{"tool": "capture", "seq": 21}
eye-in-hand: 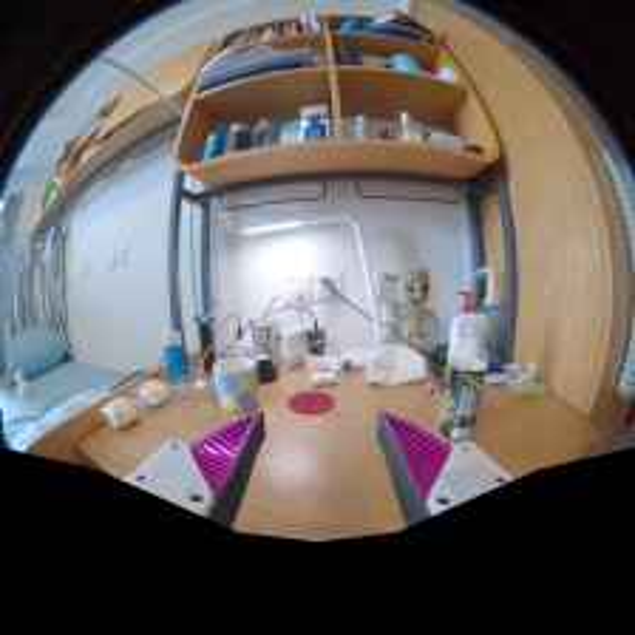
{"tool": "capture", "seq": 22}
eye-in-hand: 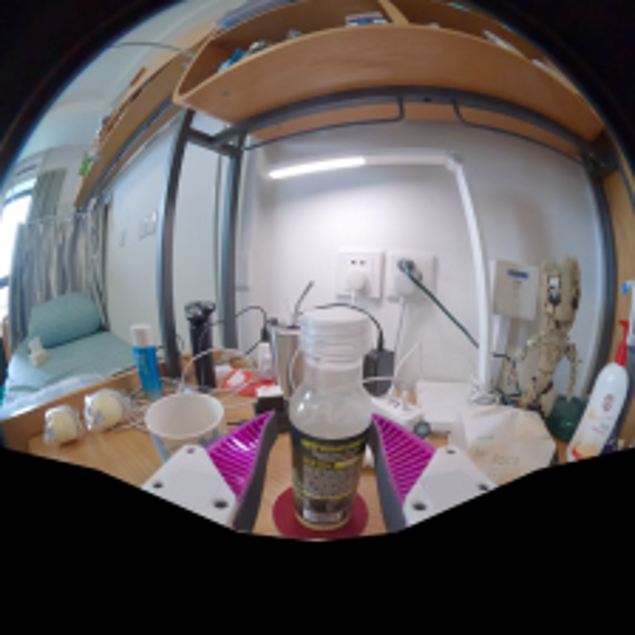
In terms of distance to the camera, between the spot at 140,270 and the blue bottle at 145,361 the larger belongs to the spot at 140,270.
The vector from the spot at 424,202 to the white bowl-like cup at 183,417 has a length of 480mm.
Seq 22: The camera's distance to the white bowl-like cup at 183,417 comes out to 225mm.
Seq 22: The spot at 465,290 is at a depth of 370mm.
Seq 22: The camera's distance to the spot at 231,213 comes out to 504mm.
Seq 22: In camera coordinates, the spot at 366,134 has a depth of 388mm.
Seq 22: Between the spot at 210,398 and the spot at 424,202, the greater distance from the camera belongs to the spot at 424,202.
